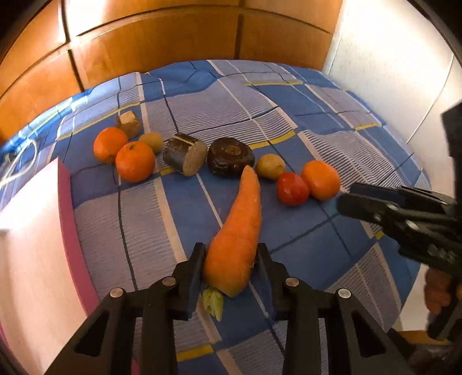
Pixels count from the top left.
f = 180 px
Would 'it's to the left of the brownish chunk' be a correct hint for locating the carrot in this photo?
no
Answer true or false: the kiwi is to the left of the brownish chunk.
false
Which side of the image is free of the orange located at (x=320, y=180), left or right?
left
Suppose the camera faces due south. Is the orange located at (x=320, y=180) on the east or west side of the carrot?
west
